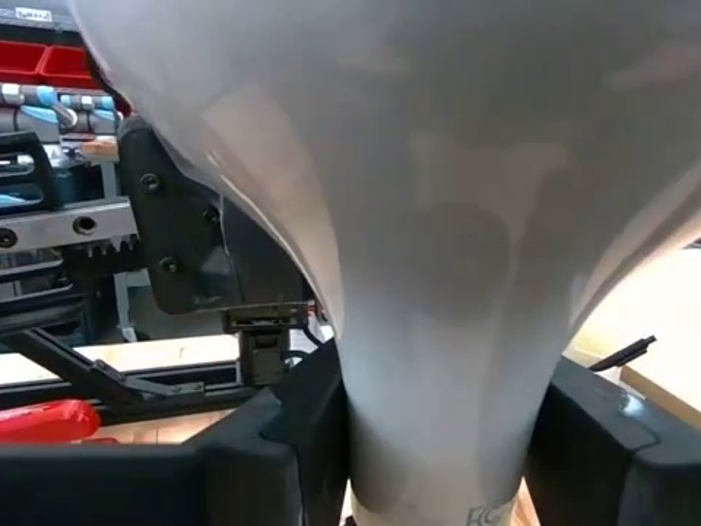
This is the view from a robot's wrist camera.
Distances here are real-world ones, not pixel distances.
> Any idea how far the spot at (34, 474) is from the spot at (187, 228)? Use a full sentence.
Taking depth into account, the spot at (34, 474) and the spot at (187, 228) are 15.0 centimeters apart.
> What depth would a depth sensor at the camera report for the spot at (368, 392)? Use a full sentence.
Along the camera's viewing axis, the spot at (368, 392) is 7.3 centimeters out.
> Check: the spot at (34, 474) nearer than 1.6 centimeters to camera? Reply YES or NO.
NO.
